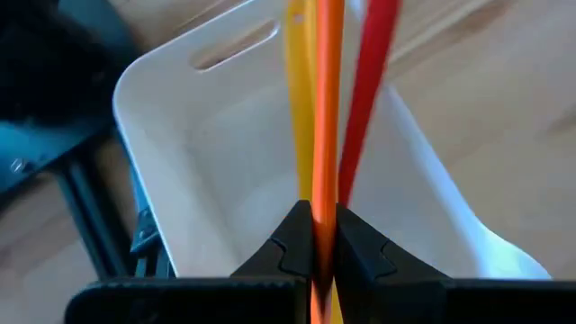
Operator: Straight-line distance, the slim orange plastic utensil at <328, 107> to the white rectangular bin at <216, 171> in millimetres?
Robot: About 155 mm
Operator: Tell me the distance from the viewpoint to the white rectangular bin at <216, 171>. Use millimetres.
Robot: About 217 mm
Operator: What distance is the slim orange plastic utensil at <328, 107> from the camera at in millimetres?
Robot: About 79 mm
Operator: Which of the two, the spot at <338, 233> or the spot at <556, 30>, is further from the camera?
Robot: The spot at <556, 30>
